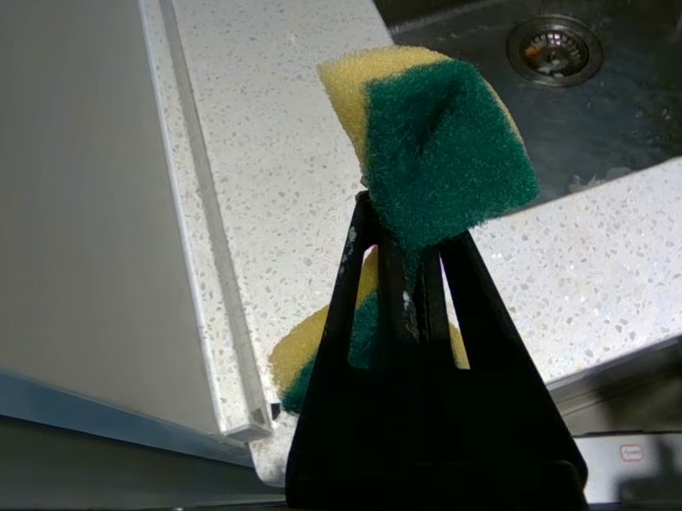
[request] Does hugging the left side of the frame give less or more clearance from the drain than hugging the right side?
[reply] more
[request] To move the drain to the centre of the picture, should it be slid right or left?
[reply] left
